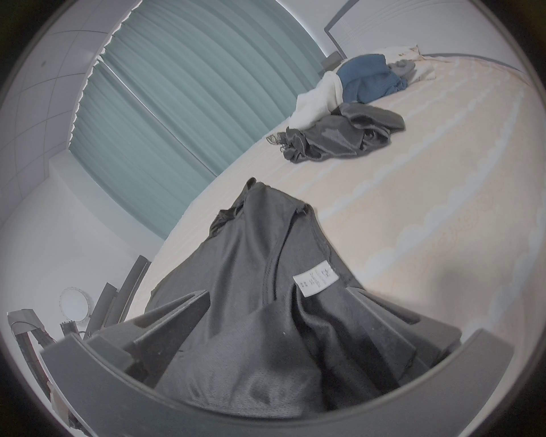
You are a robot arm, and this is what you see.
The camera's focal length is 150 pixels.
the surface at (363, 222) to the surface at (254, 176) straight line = 367 millimeters.
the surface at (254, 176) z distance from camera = 435 millimeters.
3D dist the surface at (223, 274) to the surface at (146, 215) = 2580 millimeters.
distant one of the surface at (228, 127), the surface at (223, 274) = The surface at (228, 127).
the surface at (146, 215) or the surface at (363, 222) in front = The surface at (363, 222).
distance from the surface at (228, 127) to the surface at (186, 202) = 1126 millimeters.
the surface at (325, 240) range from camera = 132 millimeters.
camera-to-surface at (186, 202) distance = 1833 millimeters.
